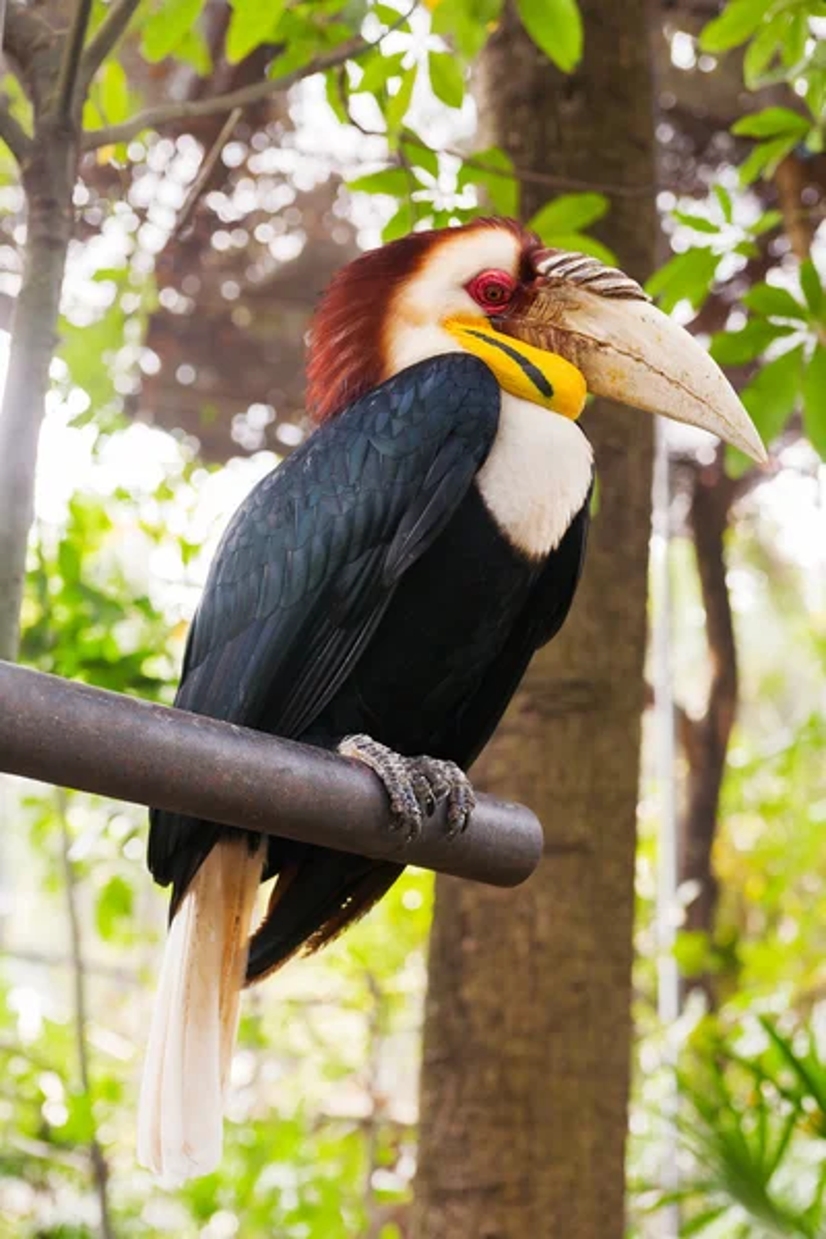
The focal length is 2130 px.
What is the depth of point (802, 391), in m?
1.84
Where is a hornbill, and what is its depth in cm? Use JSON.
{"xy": [395, 591], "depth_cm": 155.5}
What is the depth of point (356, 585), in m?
1.50
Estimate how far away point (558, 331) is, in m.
1.58
